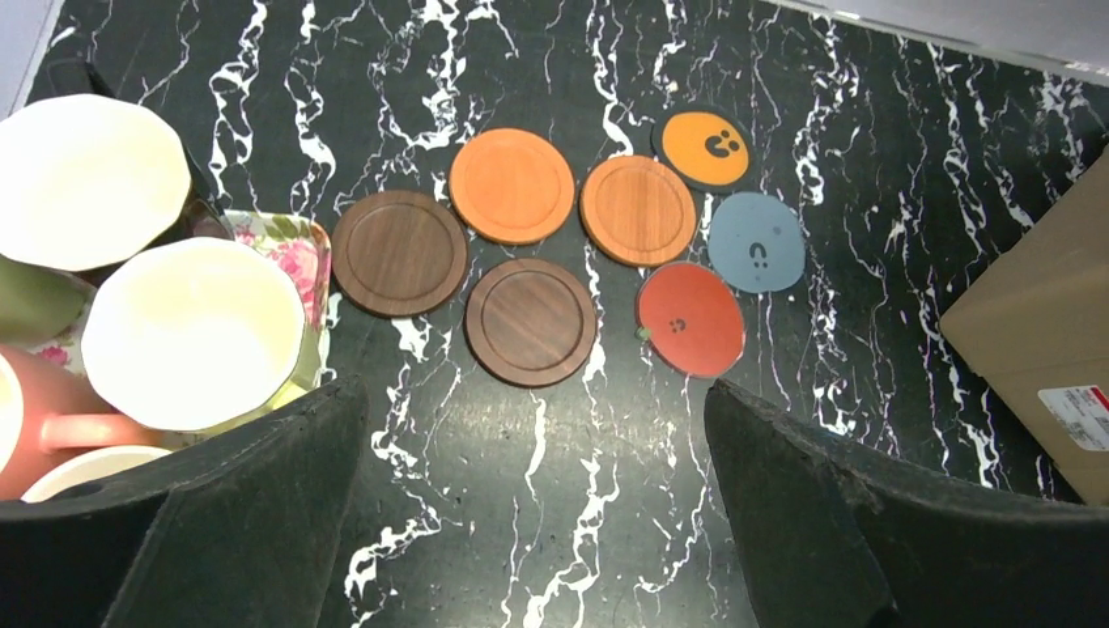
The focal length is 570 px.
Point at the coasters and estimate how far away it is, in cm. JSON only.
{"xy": [528, 319], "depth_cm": 38.4}
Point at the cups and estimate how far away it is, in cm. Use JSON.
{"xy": [192, 335], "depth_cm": 23.4}
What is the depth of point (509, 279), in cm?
38.8
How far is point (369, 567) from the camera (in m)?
0.329
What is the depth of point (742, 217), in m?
0.446
